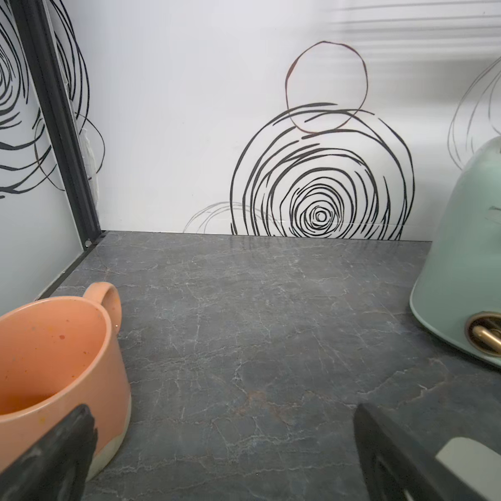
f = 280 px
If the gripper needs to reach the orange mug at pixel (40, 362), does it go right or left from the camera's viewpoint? left
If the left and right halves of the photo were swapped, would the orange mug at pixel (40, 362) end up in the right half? yes
